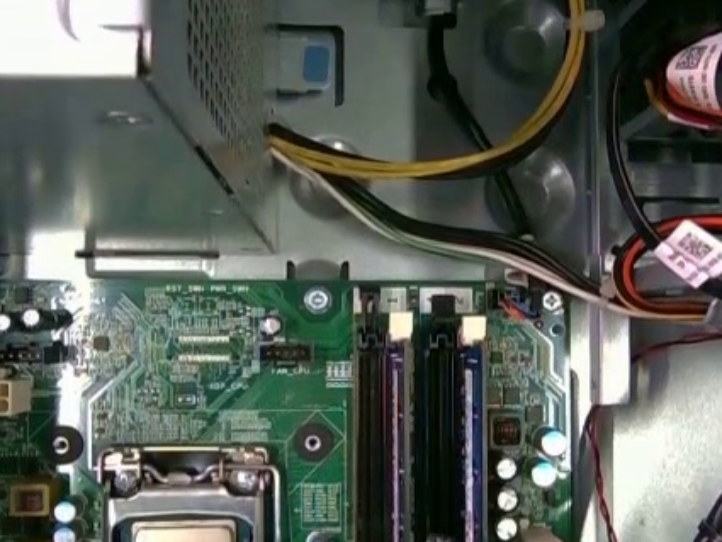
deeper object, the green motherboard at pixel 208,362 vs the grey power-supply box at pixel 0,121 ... the green motherboard
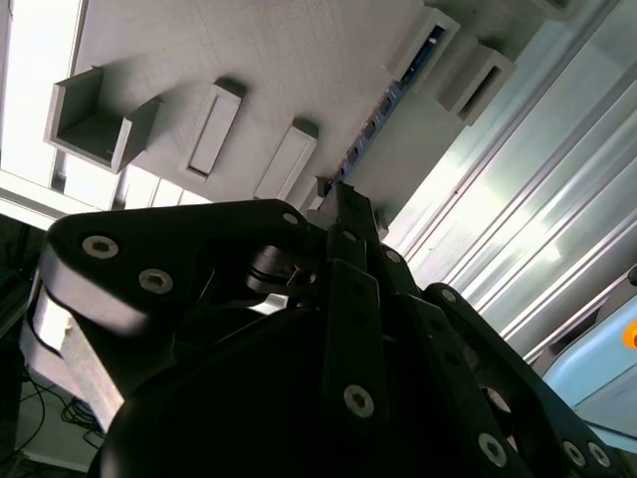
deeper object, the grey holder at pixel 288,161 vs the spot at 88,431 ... the spot at 88,431
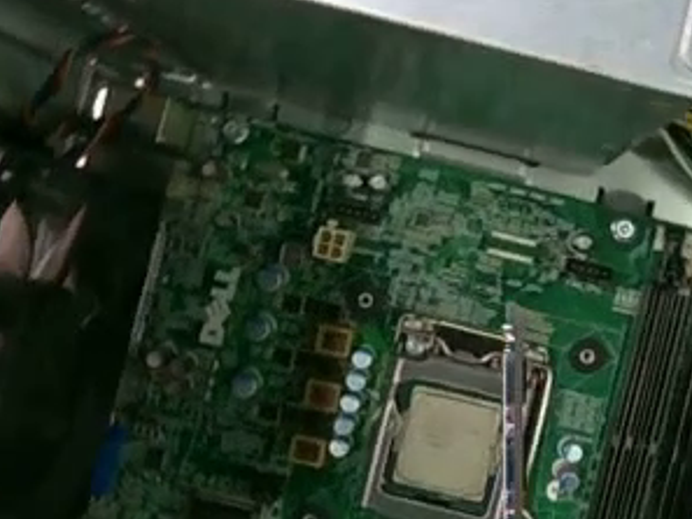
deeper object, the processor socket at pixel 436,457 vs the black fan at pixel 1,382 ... the processor socket
